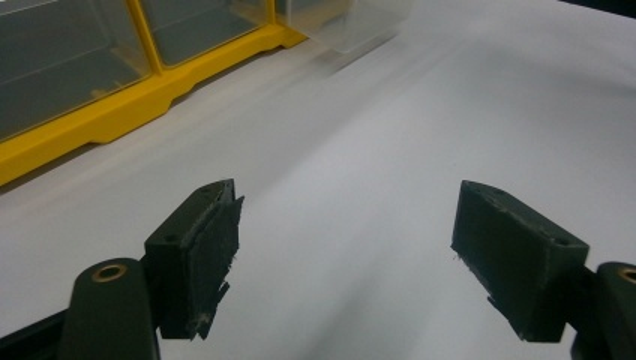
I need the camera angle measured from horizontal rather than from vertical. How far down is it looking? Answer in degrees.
49°.
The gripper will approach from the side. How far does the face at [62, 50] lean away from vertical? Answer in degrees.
3°.
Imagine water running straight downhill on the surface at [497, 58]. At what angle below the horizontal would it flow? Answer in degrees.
0°.
